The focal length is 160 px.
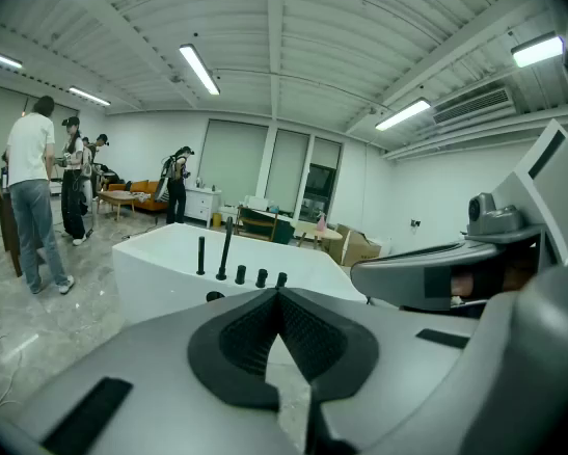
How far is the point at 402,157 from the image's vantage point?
3091mm

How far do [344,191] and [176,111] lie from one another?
4601 mm

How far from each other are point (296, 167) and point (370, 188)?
1885mm

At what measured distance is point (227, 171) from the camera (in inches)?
132.36

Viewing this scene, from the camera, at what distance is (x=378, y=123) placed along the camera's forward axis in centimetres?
213.5

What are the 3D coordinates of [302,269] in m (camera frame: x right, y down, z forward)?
(0.133, 0.297, 1.094)

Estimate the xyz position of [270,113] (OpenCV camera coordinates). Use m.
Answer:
(-0.268, -2.476, 2.912)

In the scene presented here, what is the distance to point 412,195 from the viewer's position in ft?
9.251

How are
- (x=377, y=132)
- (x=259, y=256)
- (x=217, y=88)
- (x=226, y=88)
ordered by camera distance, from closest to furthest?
(x=259, y=256) → (x=217, y=88) → (x=226, y=88) → (x=377, y=132)

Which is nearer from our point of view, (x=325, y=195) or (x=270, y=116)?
(x=270, y=116)

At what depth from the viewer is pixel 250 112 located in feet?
9.390

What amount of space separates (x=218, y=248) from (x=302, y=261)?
28.91 inches

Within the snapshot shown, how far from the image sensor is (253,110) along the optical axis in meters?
2.855

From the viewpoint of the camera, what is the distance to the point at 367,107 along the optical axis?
2.152m

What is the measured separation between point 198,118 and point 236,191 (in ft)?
6.683

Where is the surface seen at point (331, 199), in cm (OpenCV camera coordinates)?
(113.8, -64.4, 362.0)

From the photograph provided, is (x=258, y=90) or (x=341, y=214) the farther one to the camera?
(x=341, y=214)

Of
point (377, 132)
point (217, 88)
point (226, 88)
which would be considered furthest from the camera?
point (377, 132)

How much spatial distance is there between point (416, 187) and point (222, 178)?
4.302 metres

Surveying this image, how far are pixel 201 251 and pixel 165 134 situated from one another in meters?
4.082

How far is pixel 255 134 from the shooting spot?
3.262 meters

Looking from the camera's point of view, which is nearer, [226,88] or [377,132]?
[226,88]

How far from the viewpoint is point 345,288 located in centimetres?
90.4
